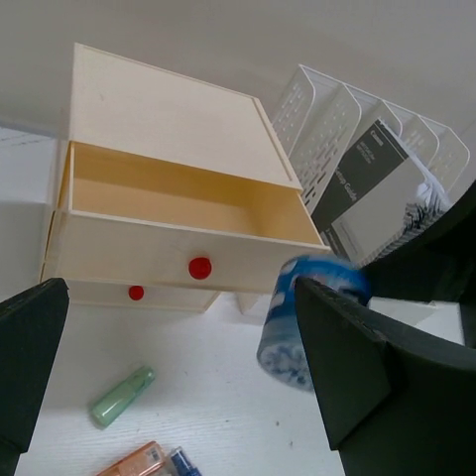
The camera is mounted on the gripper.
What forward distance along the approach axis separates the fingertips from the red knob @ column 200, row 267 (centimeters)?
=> About 10.3 cm
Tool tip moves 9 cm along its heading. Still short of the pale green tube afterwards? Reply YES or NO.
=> NO
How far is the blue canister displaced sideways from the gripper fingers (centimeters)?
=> 5.9 cm to the right
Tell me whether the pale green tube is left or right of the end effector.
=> Left
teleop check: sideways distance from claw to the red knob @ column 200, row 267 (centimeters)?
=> 1.2 cm to the right
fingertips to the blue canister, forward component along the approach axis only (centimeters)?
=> About 1.3 cm
